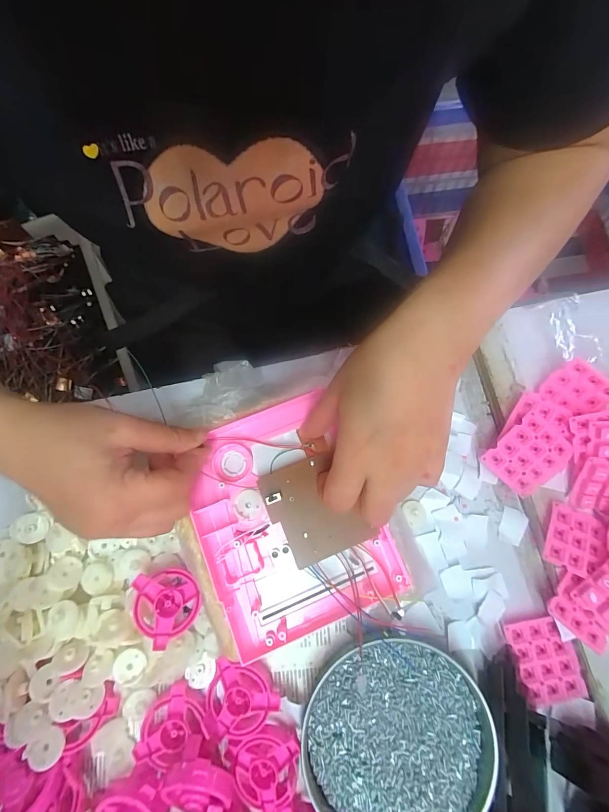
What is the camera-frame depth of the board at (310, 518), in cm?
26.4
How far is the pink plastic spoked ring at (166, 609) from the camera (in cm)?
26.6
